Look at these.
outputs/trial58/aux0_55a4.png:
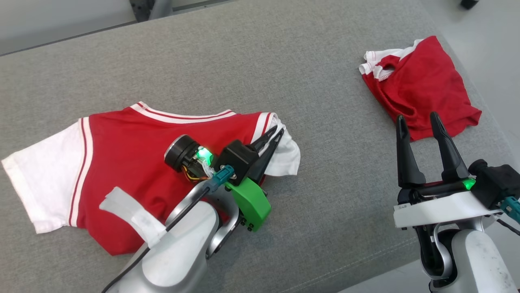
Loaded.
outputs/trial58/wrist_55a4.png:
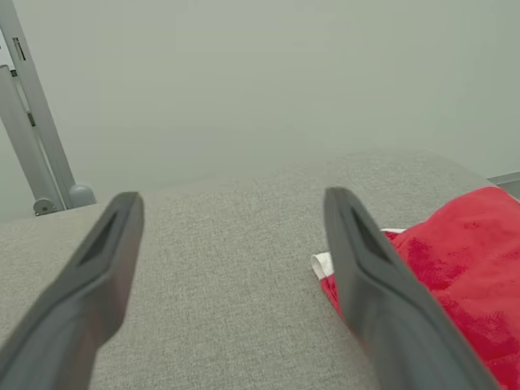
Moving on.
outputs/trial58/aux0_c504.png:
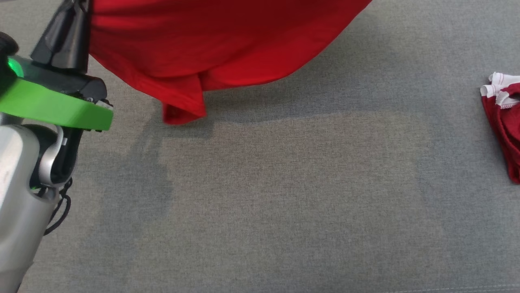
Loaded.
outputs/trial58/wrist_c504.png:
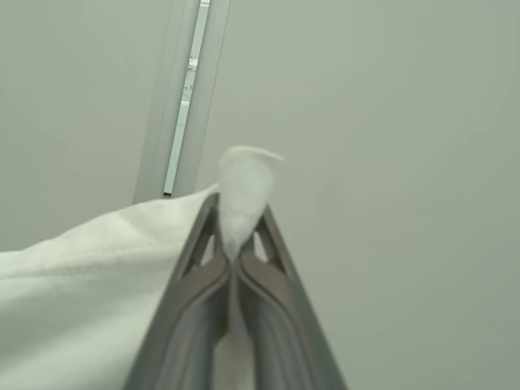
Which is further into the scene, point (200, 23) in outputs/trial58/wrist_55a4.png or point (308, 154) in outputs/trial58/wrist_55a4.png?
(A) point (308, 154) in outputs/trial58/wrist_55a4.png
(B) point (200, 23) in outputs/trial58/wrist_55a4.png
A
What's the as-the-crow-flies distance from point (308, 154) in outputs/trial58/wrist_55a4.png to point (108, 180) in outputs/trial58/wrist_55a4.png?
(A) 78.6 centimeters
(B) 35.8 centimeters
B
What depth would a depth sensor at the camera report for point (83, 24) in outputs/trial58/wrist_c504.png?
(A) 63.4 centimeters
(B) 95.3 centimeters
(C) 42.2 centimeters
A
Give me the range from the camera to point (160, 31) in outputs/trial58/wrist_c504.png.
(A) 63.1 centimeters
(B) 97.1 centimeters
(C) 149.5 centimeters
A
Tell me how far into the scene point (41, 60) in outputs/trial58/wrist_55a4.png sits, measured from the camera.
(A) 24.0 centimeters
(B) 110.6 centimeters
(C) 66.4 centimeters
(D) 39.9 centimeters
C
